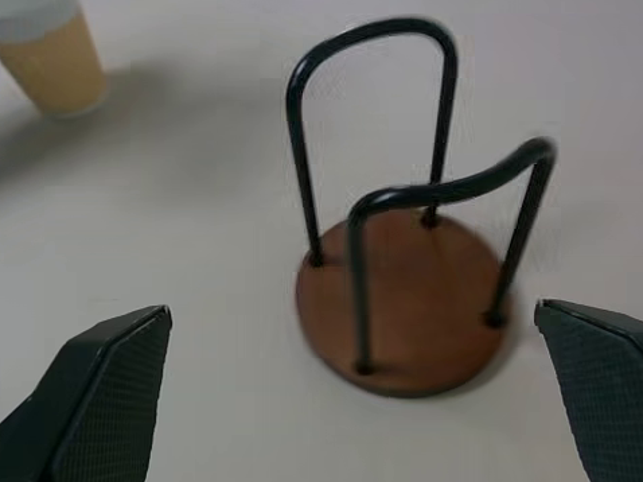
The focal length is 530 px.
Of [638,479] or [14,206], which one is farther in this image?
[14,206]

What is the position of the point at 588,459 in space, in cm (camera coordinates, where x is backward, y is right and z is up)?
(-8.8, 4.4, -3.6)

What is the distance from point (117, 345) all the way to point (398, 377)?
159 millimetres

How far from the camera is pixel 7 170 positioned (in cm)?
34.3

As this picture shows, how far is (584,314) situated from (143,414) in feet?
0.246

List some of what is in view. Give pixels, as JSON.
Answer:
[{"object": "holder", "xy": [409, 304]}]

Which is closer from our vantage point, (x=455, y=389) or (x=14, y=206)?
(x=455, y=389)

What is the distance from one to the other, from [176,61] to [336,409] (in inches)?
11.85

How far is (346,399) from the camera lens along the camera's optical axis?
0.220 m

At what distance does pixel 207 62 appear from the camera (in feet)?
1.300

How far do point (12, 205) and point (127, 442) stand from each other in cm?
30.2

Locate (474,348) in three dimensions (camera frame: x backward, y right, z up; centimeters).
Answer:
(-22.4, 6.4, -4.5)

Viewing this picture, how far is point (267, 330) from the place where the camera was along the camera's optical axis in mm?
247

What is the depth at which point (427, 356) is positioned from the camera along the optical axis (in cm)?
22.3

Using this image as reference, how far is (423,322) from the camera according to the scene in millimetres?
233

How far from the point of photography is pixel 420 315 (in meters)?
0.235

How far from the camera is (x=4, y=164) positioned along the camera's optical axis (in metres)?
0.346

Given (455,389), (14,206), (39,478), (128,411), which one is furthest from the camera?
(14,206)
